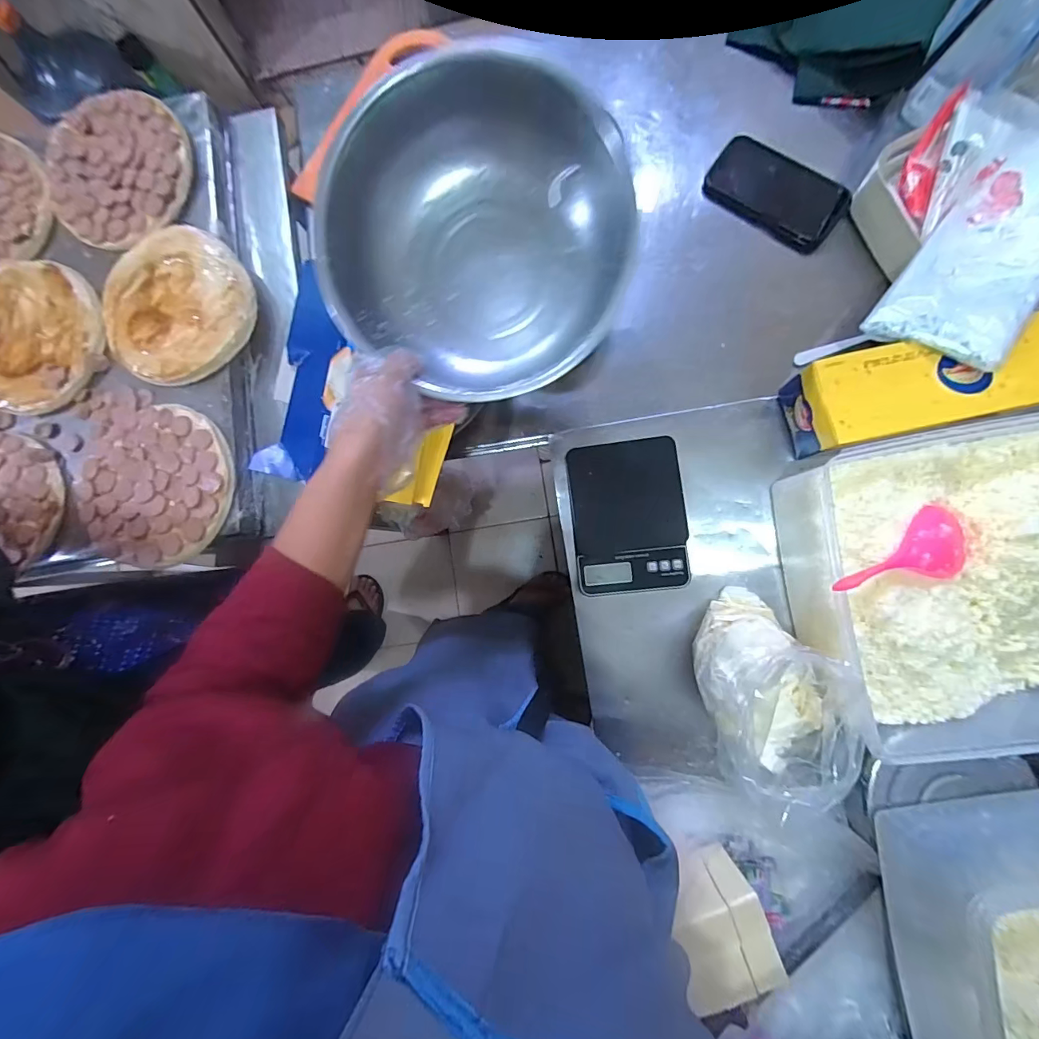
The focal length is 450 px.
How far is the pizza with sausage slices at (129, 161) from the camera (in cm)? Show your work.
Edge pixels: (119, 90), (119, 251)
True size across the line of sight: about 20.5 cm
Size in the image = 251 - 90 = 161 px
Distance from the camera = focal length * true size / size in the image = 450 * 20.5 / 161 = 57.3 cm
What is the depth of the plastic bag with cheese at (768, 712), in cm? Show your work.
Edge pixels: (753, 592), (753, 798)
True size across the line of sight: about 20.6 cm
Size in the image = 798 - 592 = 206 px
Distance from the camera = focal length * true size / size in the image = 450 * 20.6 / 206 = 45.0 cm
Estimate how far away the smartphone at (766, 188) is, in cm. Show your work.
Edge pixels: (714, 160), (834, 228)
True size across the line of sight: about 17.8 cm
Size in the image = sqrt((834 - 714)^2 + (228 - 160)^2) = 138 px
Distance from the camera = focal length * true size / size in the image = 450 * 17.8 / 138 = 58.0 cm
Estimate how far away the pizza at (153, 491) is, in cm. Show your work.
Edge pixels: (139, 393), (139, 569)
True size across the line of sight: about 21.3 cm
Size in the image = 569 - 393 = 176 px
Distance from the camera = focal length * true size / size in the image = 450 * 21.3 / 176 = 54.5 cm
